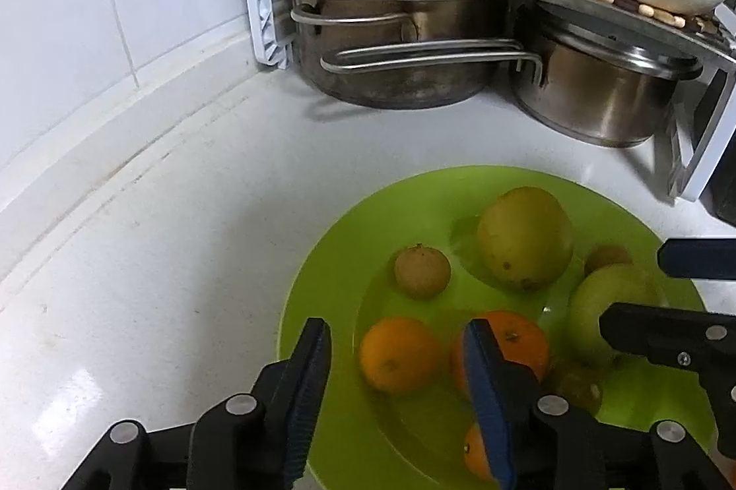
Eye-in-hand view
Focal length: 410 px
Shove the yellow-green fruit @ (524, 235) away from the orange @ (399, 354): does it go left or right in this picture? right
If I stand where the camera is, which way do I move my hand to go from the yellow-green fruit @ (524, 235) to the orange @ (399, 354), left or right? left
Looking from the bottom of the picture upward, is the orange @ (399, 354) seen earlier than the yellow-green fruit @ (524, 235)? yes
